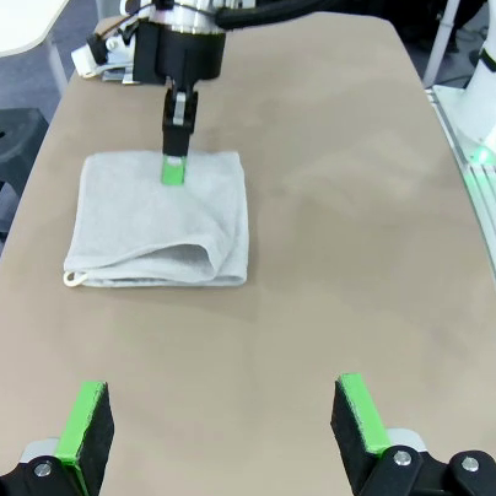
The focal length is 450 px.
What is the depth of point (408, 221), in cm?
51.0
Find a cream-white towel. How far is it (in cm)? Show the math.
Location: (163, 221)
Edges: (75, 219), (247, 219)
Size in the image = 247 − 75 = 172 px
Real size ≈ 19.9 cm
Depth = focal length × real size ÷ size in the image = 450 × 19.9 ÷ 172 = 52.1 cm
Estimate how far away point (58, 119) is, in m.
0.626
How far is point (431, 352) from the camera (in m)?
0.425
